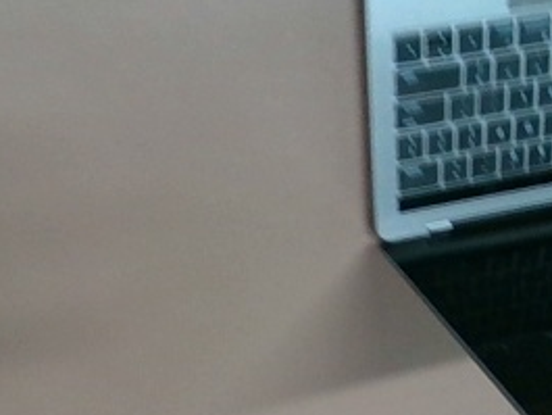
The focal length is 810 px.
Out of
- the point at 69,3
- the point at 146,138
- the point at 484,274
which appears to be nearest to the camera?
the point at 69,3

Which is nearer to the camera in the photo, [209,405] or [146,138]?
[146,138]

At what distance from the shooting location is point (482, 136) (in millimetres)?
488

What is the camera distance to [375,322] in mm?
508

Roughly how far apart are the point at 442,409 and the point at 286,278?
15.5cm

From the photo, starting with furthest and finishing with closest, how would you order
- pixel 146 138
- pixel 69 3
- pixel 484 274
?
pixel 484 274
pixel 146 138
pixel 69 3

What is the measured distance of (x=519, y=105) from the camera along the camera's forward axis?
0.490 m

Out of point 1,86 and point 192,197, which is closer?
point 1,86

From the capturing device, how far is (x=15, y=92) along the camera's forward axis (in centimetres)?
40.4

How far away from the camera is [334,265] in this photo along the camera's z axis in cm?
48.8

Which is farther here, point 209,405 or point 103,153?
point 209,405

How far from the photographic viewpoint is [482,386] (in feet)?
1.797

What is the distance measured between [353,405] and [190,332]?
4.91 inches

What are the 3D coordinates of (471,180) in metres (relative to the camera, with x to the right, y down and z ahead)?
(0.116, -0.015, 0.494)

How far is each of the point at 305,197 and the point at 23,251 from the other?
161 mm

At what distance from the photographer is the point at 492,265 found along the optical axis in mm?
467

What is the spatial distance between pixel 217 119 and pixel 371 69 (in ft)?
0.294

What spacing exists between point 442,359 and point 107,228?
239 mm

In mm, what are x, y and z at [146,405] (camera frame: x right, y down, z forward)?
(-78, 119, 476)

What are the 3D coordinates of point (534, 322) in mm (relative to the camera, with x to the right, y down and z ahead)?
(131, 59, 416)

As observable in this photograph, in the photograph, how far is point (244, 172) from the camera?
1.488 feet

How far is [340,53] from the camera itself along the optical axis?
17.81 inches

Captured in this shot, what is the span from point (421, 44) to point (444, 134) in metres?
0.054
